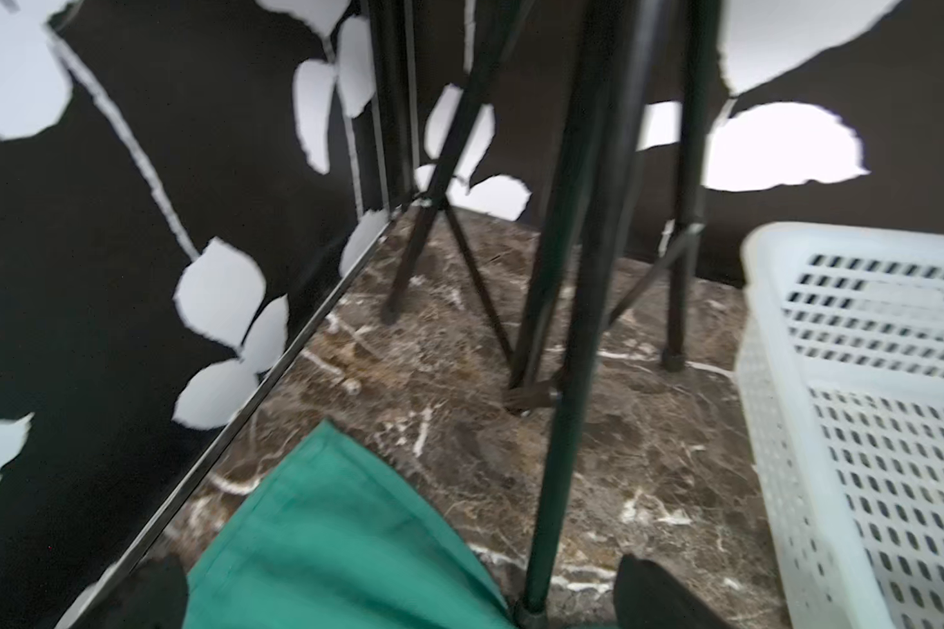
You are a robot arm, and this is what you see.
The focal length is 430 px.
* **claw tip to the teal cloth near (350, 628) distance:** 0.204 meters
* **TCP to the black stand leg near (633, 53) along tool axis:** 0.086 meters
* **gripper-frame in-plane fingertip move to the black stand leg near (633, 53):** right by 0.066 meters, then up by 0.100 meters
